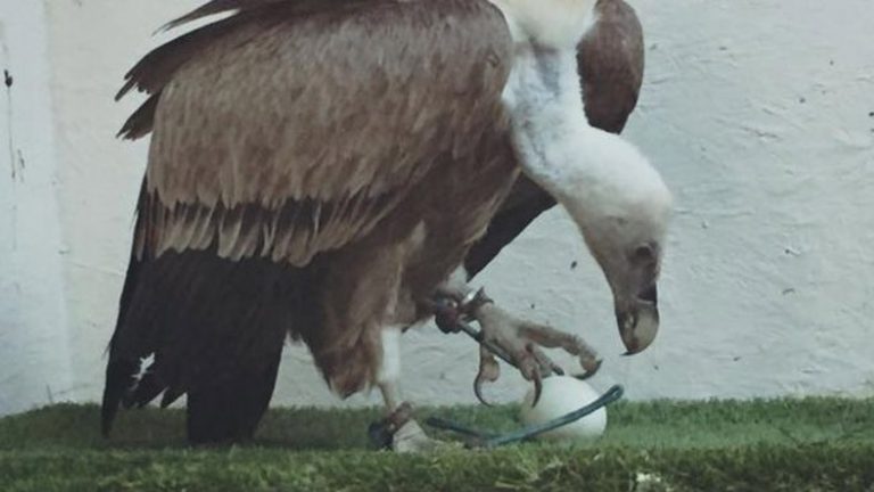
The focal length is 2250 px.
* **the blue leash at (528, 431) camera depth:** 2.15 m
* **camera-to-point (511, 49) distance:** 2.00 m
* **deeper of point (168, 175) and point (789, 370):** Point (789, 370)
* **the white egg depth (from camera):** 2.22 m
* **depth reading for point (733, 329):** 2.70 m
* **true distance the white egg at (563, 404) to point (168, 175):** 0.45 m
